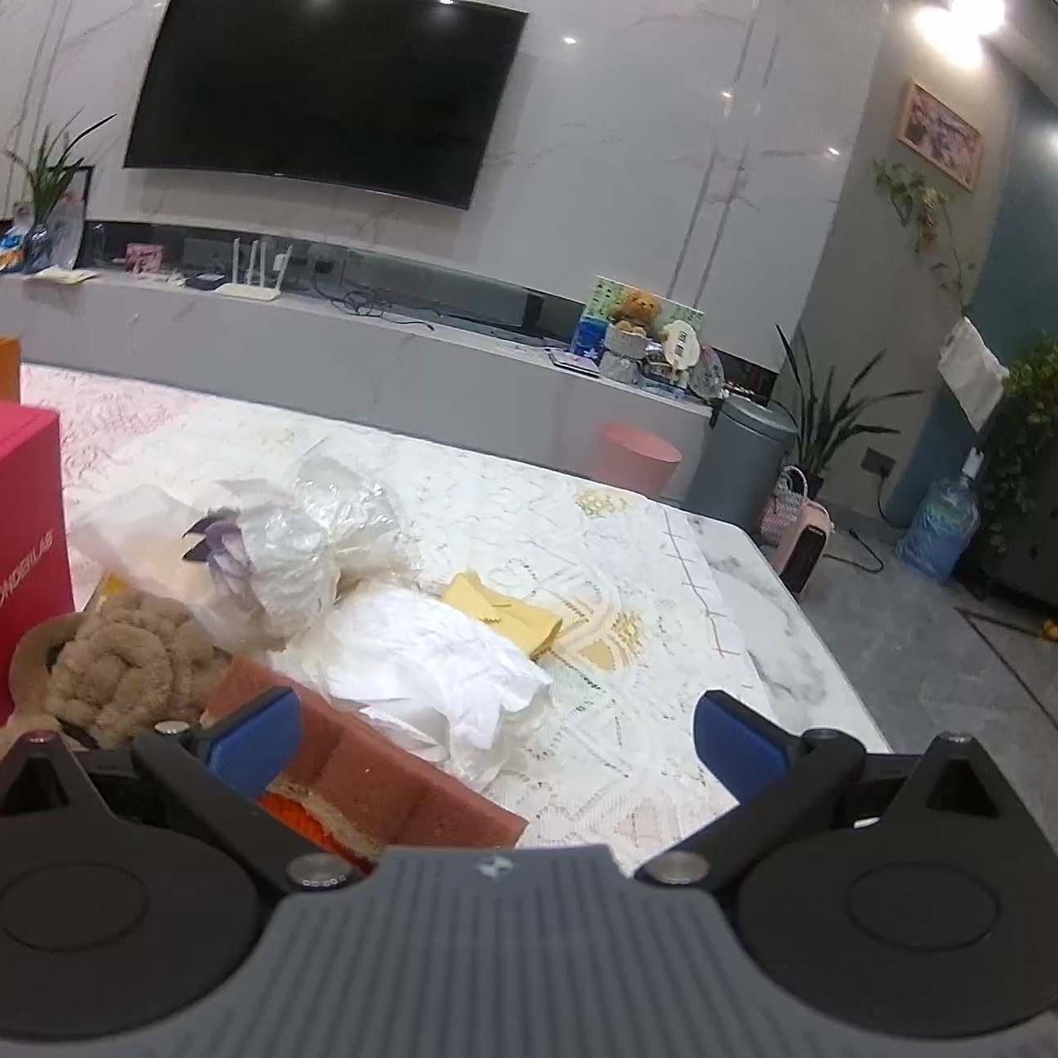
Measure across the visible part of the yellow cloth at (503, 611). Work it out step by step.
True span ≈ 6.9 cm
Edges: (453, 579), (551, 642)
Span in pixels = √((551 − 453)² + (642 − 579)²) = 117 px
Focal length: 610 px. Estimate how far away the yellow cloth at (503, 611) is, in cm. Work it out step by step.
Distance from the camera = focal length × true span / span in pixels = 610 × 6.9 / 117 = 36.0 cm
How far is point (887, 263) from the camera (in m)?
1.709
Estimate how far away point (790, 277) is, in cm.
176.0
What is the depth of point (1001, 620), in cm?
193.6
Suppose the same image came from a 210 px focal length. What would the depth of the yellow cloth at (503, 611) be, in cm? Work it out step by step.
Distance from the camera = focal length × true span / span in pixels = 210 × 6.9 / 117 = 12.4 cm
